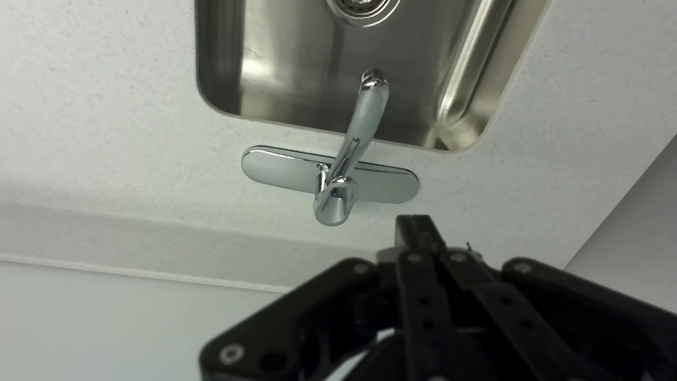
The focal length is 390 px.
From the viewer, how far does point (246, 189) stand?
580 mm

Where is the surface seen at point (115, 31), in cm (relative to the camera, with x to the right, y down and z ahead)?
(-25.8, -18.3, 44.5)

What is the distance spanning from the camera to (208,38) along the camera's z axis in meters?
0.51

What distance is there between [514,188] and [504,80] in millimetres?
164

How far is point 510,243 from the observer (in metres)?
0.65

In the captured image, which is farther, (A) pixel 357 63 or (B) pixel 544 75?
(A) pixel 357 63

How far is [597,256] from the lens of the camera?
68.7 cm

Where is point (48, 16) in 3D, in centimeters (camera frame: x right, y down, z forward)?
(-32.6, -19.6, 43.5)

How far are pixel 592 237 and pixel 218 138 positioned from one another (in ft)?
2.06

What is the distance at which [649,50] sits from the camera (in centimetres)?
45.4

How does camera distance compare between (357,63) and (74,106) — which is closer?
(74,106)

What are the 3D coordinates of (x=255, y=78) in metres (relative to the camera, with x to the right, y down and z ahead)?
(-0.136, -0.183, 0.628)

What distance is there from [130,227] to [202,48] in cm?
30.0

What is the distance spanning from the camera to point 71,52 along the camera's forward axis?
1.508 ft

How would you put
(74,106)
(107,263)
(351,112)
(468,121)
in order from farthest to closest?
(351,112) → (468,121) → (107,263) → (74,106)

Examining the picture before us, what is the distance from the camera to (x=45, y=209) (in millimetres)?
602

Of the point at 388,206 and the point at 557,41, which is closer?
the point at 557,41

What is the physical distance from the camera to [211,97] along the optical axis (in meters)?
0.52

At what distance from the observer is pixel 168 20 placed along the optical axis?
1.436 ft

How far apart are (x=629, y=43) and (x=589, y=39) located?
0.153 feet

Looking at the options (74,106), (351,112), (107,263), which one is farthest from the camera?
(351,112)

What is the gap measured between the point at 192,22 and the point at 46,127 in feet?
0.86

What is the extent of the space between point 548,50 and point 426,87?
0.694 ft
